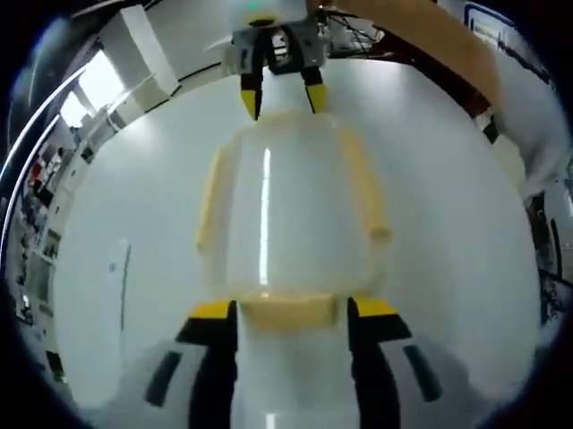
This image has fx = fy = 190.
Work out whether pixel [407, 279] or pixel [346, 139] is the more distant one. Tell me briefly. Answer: Pixel [346, 139] is further away.
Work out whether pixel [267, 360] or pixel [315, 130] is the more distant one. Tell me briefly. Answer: Pixel [315, 130] is further away.
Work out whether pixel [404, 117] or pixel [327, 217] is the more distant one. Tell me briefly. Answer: Pixel [404, 117] is further away.
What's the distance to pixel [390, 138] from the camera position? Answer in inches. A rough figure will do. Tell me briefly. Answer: The depth is 7 inches.
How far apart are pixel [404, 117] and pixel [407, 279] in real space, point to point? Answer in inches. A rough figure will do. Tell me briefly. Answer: About 9 inches, straight-line.
